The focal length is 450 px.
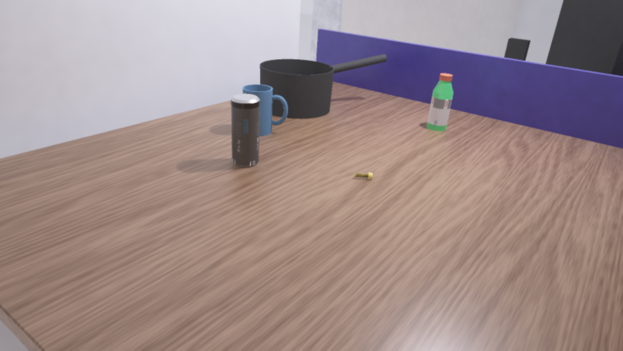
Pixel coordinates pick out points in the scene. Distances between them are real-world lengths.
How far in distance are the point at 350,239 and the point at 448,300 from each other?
6.66 inches

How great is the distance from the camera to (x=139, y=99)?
116.4 cm

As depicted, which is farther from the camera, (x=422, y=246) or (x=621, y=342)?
(x=422, y=246)

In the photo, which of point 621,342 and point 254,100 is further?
point 254,100

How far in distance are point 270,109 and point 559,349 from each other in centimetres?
72.8

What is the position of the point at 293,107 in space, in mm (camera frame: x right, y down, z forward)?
(-47, -174, 1149)

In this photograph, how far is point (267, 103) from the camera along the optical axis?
1005mm

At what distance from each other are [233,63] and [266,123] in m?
0.457

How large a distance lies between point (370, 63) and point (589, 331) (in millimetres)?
908

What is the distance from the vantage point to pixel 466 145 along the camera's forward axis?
3.471 ft

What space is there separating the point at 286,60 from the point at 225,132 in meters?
0.361

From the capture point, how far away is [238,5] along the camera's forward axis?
133.9cm

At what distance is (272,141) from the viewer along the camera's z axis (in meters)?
1.005

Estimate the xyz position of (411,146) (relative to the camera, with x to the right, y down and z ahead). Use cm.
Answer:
(23.1, -6.6, 103.1)

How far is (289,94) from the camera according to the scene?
1.134 meters

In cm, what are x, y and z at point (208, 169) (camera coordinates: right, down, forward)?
(-19.5, -1.1, 85.3)

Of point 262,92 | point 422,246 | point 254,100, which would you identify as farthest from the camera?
point 262,92

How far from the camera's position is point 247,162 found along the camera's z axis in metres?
0.863

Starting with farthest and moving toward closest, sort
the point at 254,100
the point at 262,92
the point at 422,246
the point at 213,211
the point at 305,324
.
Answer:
the point at 262,92
the point at 254,100
the point at 213,211
the point at 422,246
the point at 305,324

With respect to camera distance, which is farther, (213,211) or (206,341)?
(213,211)

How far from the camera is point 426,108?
4.336 feet

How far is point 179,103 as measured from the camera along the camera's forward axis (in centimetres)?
127.0

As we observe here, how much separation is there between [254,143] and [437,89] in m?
0.515
